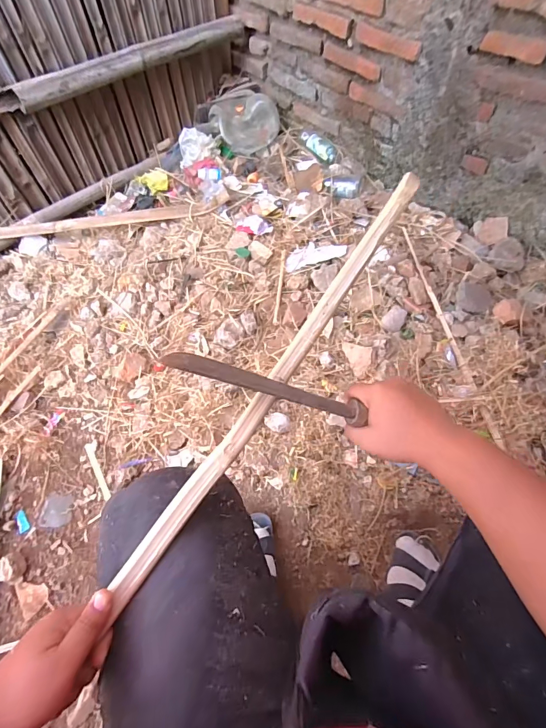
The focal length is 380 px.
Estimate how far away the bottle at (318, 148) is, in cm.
129.4
